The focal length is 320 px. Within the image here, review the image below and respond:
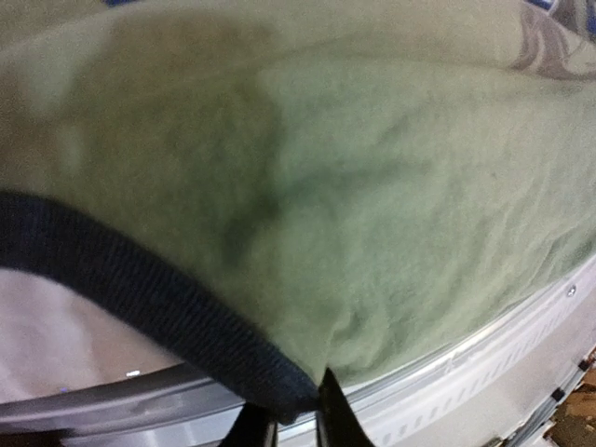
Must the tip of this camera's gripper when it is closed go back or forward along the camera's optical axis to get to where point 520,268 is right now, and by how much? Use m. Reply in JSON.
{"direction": "forward", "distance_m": 0.019}

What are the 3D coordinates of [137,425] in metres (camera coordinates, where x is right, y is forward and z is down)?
(-0.054, 0.084, 0.071)

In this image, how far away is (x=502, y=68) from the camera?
0.077 meters

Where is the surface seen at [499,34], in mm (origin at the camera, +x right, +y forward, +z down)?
(61, 70, -55)

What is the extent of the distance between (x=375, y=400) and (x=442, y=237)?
79mm

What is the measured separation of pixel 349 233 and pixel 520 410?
45.8cm

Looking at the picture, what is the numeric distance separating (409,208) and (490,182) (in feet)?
0.118

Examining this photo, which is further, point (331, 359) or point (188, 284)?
point (331, 359)

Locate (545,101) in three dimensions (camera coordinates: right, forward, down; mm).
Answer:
(94, 88, -44)

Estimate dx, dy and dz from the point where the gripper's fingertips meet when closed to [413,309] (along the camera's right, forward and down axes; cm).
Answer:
(3.7, 0.0, -2.4)

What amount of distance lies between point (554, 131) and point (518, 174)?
32mm

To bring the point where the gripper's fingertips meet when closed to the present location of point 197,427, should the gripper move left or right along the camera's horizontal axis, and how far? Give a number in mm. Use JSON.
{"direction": "left", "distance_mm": 35}

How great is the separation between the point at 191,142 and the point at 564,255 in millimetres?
182

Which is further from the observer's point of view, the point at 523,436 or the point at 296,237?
the point at 523,436

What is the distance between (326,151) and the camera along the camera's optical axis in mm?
69

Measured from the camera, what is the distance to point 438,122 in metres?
0.075

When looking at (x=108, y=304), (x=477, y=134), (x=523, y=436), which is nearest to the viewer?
(x=108, y=304)

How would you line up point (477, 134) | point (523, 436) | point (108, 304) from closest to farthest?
point (108, 304) → point (477, 134) → point (523, 436)

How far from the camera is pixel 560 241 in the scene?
122 millimetres

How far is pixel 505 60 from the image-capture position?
7.5 cm

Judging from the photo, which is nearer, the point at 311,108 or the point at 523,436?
the point at 311,108

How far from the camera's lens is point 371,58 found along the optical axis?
6.4cm

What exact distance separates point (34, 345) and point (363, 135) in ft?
0.337

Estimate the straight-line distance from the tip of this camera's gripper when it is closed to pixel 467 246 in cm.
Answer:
7.2

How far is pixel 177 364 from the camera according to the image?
78 millimetres

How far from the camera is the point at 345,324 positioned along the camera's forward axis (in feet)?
0.278

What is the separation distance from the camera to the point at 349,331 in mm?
86
